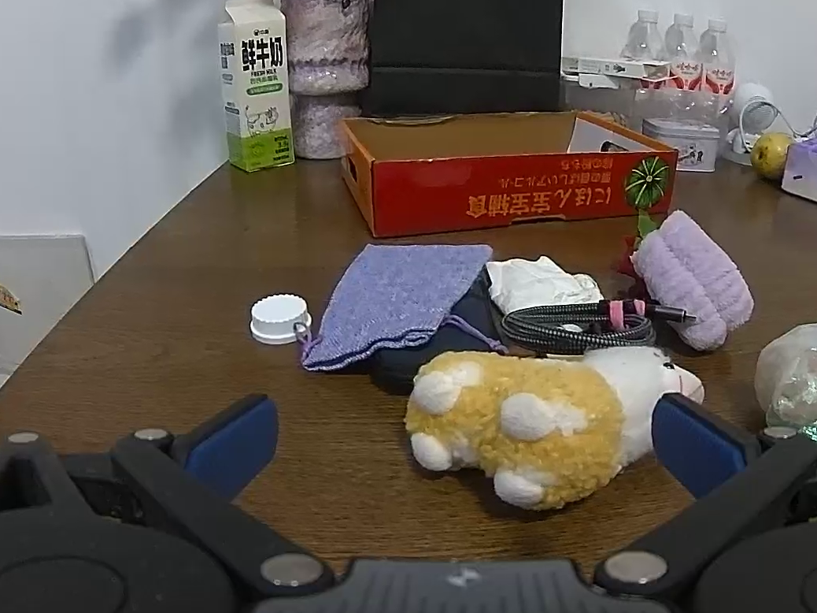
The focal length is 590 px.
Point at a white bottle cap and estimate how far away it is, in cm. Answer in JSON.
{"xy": [280, 317], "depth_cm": 36.2}
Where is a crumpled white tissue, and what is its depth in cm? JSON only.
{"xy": [542, 280], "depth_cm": 42.9}
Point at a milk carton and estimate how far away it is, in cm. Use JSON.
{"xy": [255, 83], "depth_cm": 70.1}
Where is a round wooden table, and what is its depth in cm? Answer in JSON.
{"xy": [153, 271], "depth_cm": 45.5}
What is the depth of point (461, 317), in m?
0.337
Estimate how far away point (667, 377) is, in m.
0.261
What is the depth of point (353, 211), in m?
0.598
